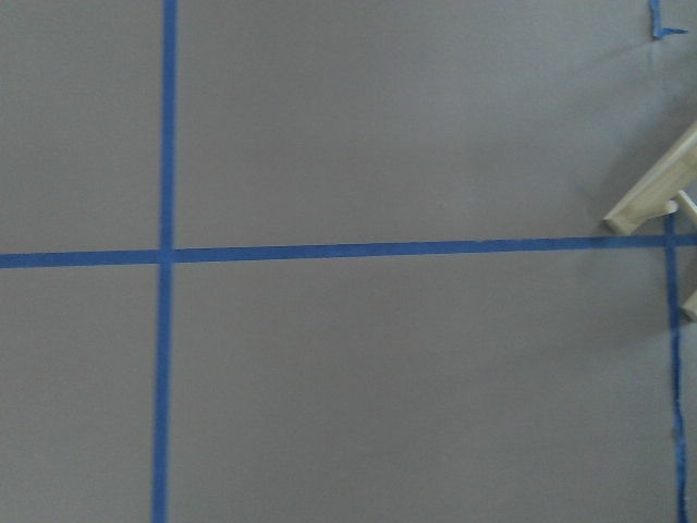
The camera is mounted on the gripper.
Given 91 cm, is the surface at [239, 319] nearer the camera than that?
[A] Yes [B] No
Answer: A
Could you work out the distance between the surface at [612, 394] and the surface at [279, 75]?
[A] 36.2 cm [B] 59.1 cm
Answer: A
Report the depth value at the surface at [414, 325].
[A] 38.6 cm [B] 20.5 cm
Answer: A
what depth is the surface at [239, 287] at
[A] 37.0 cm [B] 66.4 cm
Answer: A
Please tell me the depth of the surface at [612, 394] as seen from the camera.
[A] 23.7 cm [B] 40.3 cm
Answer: B
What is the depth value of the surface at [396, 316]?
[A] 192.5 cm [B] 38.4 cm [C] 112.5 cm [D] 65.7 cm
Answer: B
